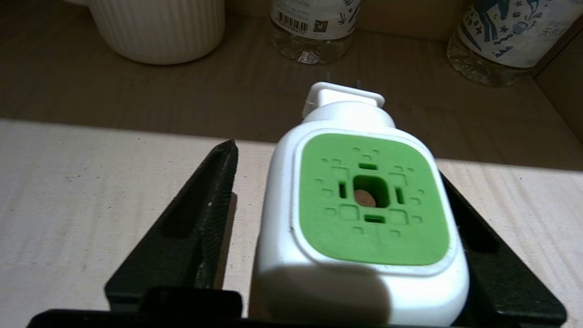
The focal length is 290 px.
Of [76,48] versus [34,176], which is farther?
[76,48]

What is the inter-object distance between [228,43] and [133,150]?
0.392 feet

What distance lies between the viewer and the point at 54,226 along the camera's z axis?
140 millimetres

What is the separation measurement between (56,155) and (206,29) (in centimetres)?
12.5

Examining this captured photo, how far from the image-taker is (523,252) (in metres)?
0.15

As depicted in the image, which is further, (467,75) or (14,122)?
(467,75)

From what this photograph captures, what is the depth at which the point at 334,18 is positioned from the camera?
8.17 inches

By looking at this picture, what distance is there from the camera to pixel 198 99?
0.20 meters

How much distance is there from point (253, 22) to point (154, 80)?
107 millimetres

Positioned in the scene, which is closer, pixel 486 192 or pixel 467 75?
pixel 486 192

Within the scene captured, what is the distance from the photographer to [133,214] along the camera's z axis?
0.15m

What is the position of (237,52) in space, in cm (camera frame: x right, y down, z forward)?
(-4.4, -8.8, 23.2)

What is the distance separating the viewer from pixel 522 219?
0.16 m

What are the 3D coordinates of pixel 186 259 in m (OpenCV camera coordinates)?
(-0.026, 0.023, 0.071)

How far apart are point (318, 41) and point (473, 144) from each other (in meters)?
0.13

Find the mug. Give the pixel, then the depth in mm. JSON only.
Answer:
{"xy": [156, 27], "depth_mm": 189}

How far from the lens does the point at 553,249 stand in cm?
15.4

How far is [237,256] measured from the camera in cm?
14.1
